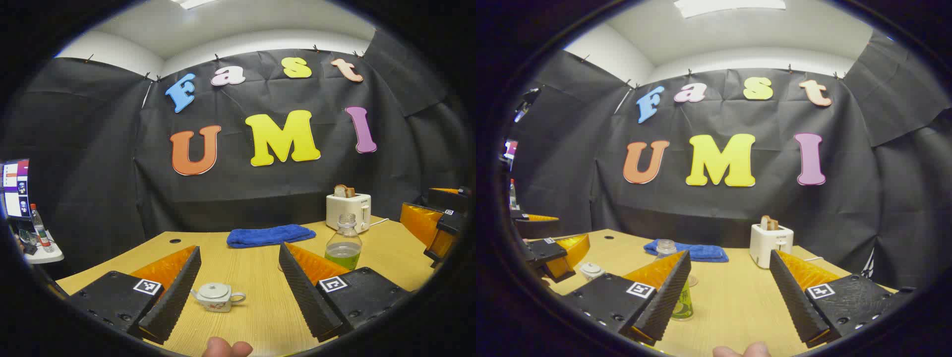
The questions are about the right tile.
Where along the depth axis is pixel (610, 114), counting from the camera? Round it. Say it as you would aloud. one hundred nineteen centimetres
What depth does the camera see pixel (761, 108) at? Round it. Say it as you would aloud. eighty-nine centimetres
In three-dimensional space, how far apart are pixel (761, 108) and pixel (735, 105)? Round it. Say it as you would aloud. seventeen centimetres
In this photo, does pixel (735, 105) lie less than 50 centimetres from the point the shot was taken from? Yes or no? no
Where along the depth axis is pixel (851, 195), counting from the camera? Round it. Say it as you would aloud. fifty-seven centimetres
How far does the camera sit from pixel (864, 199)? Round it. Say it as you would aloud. fifty-three centimetres
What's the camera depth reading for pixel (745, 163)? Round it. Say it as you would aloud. seventy-nine centimetres
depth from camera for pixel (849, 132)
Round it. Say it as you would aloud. sixty-five centimetres
